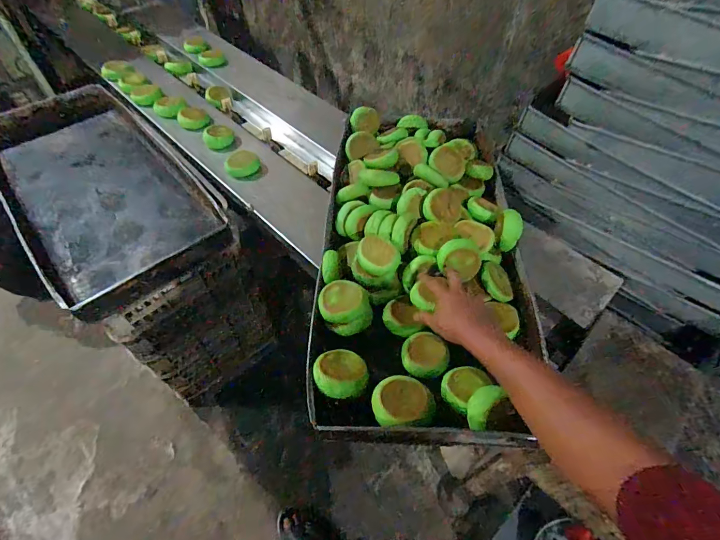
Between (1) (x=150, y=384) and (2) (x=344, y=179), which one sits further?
(1) (x=150, y=384)

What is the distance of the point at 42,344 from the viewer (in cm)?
161.3

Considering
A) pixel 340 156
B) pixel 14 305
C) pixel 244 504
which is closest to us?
pixel 340 156

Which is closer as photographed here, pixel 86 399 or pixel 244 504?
pixel 244 504

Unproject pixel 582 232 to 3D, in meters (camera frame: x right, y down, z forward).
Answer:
(0.501, -0.084, 0.856)

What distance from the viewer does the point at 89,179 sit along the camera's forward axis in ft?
3.37

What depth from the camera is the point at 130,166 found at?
3.465ft

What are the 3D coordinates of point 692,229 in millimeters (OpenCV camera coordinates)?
(611, -74, 698)

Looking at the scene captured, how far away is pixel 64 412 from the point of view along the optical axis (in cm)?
148.2

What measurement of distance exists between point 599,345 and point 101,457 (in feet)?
5.35

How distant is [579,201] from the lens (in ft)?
2.71

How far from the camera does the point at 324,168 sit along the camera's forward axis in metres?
1.03

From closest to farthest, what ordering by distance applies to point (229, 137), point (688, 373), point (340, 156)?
point (688, 373) → point (340, 156) → point (229, 137)

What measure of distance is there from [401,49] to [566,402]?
1558 mm

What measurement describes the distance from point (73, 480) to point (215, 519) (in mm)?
535

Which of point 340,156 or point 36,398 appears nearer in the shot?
point 340,156

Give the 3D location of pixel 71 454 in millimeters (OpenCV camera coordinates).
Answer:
(-1052, 673, 1386)

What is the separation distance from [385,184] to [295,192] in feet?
0.83

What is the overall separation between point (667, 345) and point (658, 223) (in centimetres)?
29.0

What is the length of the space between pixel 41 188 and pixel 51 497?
3.504 ft

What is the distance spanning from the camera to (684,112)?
2.027ft

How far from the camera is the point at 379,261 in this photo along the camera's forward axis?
0.70 m

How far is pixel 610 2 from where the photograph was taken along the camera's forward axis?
60.9 cm
